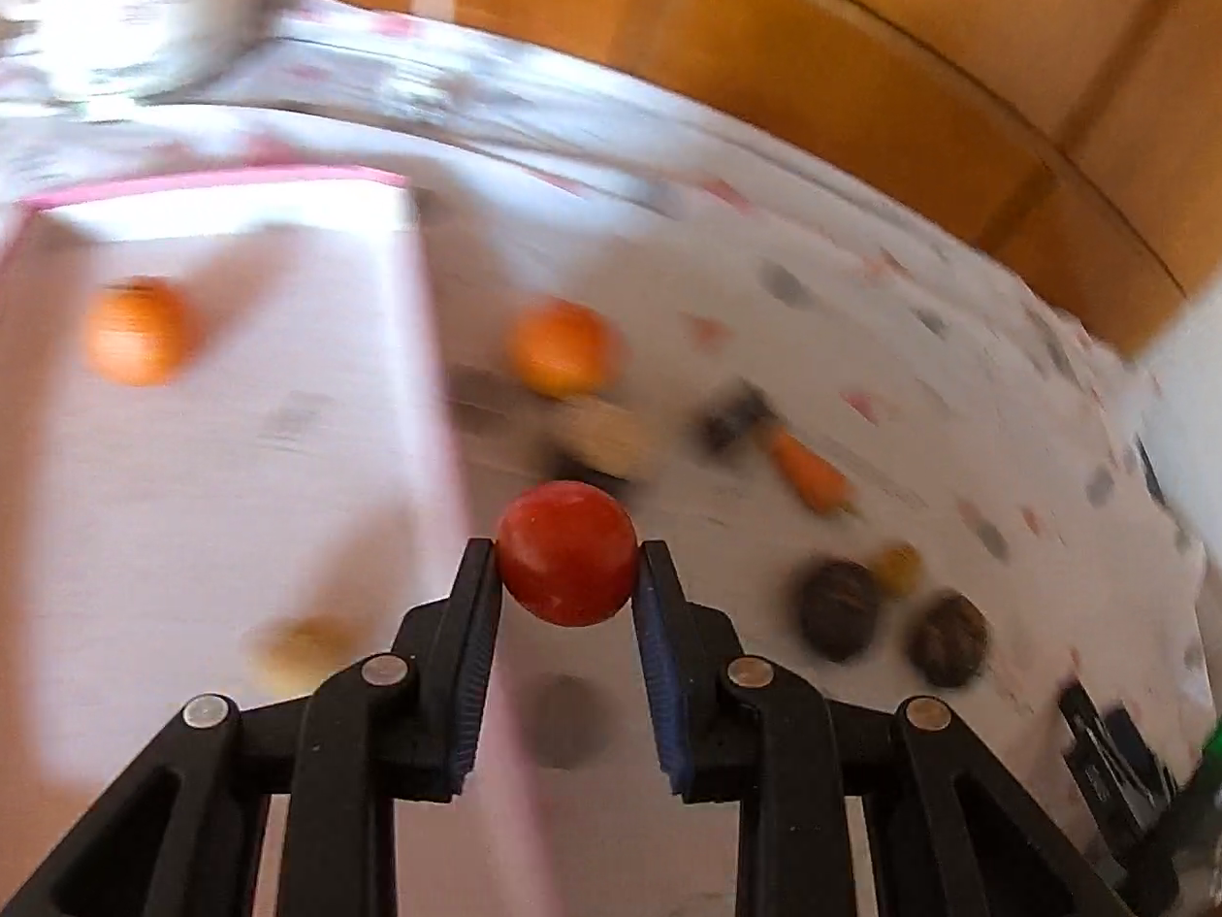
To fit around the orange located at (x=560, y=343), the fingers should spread 42 mm.
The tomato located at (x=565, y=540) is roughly 27 mm across.
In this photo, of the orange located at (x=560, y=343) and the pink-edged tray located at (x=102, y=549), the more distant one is the orange.
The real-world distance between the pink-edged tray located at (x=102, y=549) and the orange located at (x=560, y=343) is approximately 176 mm.
